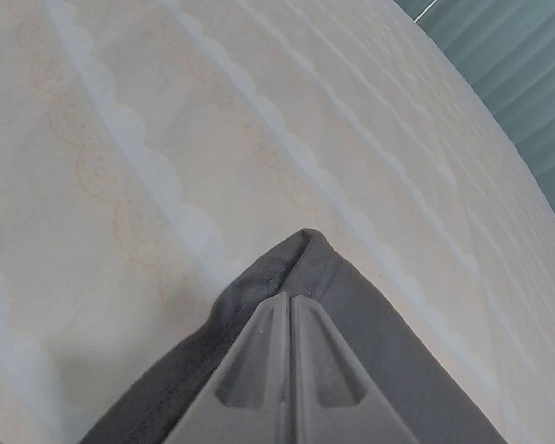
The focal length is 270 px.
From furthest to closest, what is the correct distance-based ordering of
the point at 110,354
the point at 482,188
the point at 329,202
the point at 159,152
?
the point at 482,188, the point at 329,202, the point at 159,152, the point at 110,354

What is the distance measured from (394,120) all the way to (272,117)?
15.2 centimetres

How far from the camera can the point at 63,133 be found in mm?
90

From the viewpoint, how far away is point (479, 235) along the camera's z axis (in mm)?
248

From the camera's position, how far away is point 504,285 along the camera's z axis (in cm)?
24.1

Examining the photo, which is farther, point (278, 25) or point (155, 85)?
point (278, 25)

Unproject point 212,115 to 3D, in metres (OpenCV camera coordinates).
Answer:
(-0.034, -0.054, 0.131)

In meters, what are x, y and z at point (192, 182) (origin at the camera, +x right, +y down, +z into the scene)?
(-0.037, -0.016, 0.114)

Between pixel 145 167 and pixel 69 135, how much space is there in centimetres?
3.5

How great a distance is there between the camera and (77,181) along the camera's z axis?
0.09 meters

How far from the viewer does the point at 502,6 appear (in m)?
0.69

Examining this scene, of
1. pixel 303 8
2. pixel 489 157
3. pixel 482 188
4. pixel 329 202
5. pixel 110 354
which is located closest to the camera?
pixel 110 354

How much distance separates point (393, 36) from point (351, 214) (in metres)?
0.45

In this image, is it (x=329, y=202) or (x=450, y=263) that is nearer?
(x=329, y=202)

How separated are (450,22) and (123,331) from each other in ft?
4.80

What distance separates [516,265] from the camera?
28.4 centimetres

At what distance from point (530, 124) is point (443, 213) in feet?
4.29

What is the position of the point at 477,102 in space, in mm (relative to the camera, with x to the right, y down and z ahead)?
(596, -327, 629)

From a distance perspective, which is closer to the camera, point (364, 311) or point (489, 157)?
point (364, 311)

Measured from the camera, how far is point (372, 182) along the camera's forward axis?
0.590ft

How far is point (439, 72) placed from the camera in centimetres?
48.6

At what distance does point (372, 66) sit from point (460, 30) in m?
1.13

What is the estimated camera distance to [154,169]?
10.7 cm
